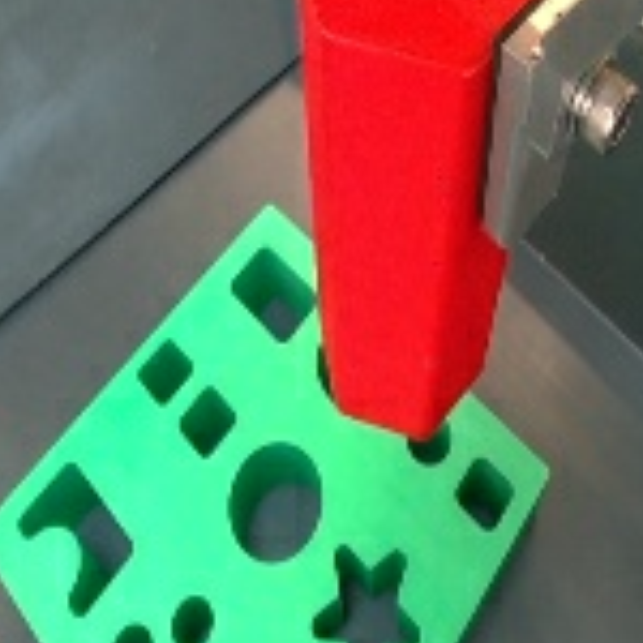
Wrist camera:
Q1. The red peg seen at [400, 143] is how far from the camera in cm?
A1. It's roughly 12.0 cm from the lens.

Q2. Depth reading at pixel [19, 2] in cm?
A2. It's about 49.6 cm away.

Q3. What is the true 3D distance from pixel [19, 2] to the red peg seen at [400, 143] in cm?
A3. About 46.7 cm.

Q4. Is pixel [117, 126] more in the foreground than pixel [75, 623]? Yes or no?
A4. No.

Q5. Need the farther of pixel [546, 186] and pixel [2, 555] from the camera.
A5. The farther one is pixel [2, 555].

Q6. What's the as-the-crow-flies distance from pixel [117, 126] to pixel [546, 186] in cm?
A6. I get 46.0 cm.

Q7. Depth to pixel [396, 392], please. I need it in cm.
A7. Depth: 16.7 cm.

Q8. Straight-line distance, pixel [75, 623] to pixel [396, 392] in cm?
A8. About 27.0 cm.

